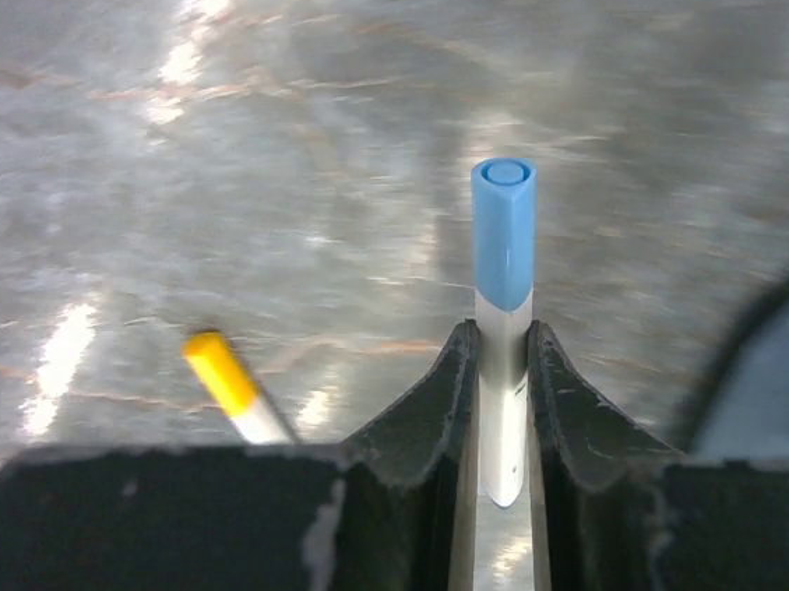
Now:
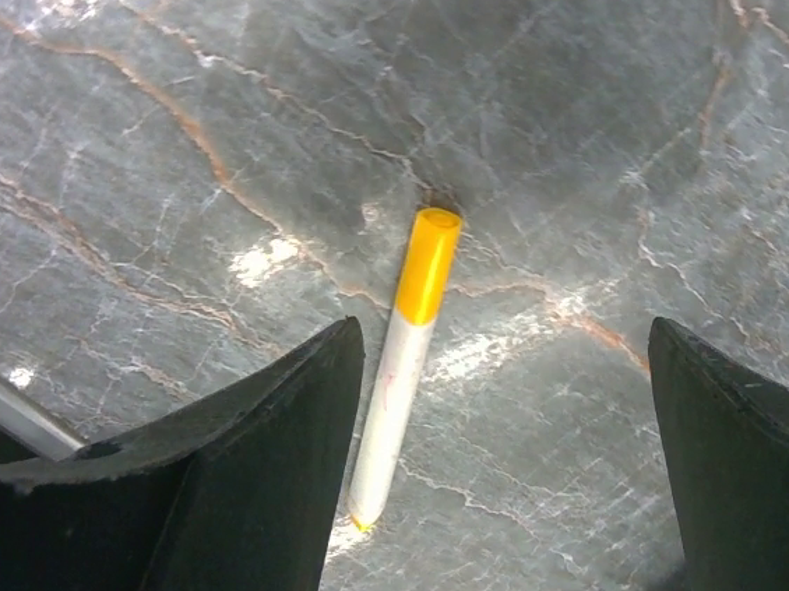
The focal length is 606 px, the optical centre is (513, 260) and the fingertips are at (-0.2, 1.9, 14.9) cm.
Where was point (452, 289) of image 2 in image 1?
[260, 374]
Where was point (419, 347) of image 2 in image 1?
[263, 420]
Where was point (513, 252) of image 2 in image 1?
[280, 331]
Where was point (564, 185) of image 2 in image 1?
[272, 273]
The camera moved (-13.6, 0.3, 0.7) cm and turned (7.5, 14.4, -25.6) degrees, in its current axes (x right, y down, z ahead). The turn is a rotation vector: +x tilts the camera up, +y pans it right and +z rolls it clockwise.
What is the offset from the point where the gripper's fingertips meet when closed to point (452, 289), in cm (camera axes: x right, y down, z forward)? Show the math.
Same point in image 1: (260, 374)
Lens distortion: small
Corrected for the turn = (260, 374) rotated by (-7.5, -14.4, 25.6) degrees = (0, 299)
Parallax in x = 0 − 452 = -452 px
Pixels from centre = 0 − 513 = -513 px
Depth = (focal length × move right − pixels from centre × move ahead) ÷ parallax = (606 × (-13.6) − (-513) × 0.7) ÷ (-452) = (-8241.6 − (-359.1)) ÷ (-452) = -7882.5 ÷ (-452) = 17.4 cm
Right of the camera = (x − centre x) × depth ÷ focal length = (452 − 513) × 17.4 ÷ 606 = -1.8 cm
Down from the camera = (y − centre y) × depth ÷ focal length = (289 − 260) × 17.4 ÷ 606 = 0.8 cm
From the fingertips = (right, down, depth) − fingertips = (-1.8, 0.8, 17.4) − (-0.2, 1.9, 14.9) = (-1.6, -1.1, 2.5) cm
Between the fingers? no
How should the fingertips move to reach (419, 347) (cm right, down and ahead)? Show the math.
Same point in image 1: (263, 420)
Lens distortion: small
Corrected for the turn = (263, 420) rotated by (-7.5, -14.4, 25.6) degrees = (-27, 351)
Parallax in x = -27 − 419 = -446 px
Pixels from centre = -27 − 513 = -540 px
Depth = (focal length × move right − pixels from centre × move ahead) ÷ parallax = (606 × (-13.6) − (-540) × 0.7) ÷ (-446) = (-8241.6 − (-378)) ÷ (-446) = -7863.6 ÷ (-446) = 17.6 cm
Right of the camera = (x − centre x) × depth ÷ focal length = (419 − 513) × 17.6 ÷ 606 = -2.7 cm
Down from the camera = (y − centre y) × depth ÷ focal length = (347 − 260) × 17.6 ÷ 606 = 2.5 cm
From the fingertips = (right, down, depth) − fingertips = (-2.7, 2.5, 17.6) − (-0.2, 1.9, 14.9) = (-2.5, 0.6, 2.7) cm
Between the fingers? no
